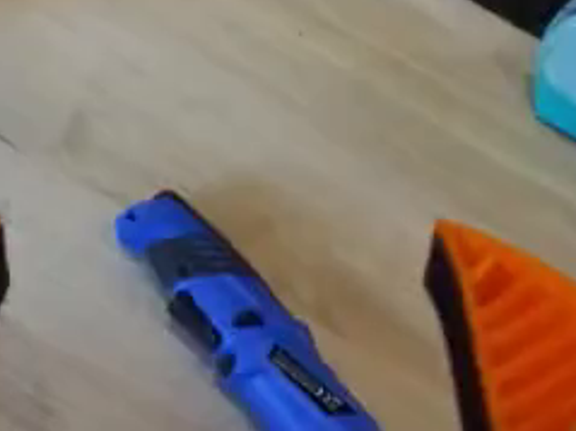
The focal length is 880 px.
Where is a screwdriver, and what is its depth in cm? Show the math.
Pixel: (261, 362)
Edges: (235, 404), (312, 342)
Apparent span = sqrt((312 - 235)^2 + (404 - 342)^2) = 99 px
True span: about 4.9 cm
Depth = focal length * true span / apparent span = 880 * 4.9 / 99 = 43.6 cm
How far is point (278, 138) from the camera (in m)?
0.551
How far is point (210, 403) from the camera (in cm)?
45.7
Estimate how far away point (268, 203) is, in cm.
52.5
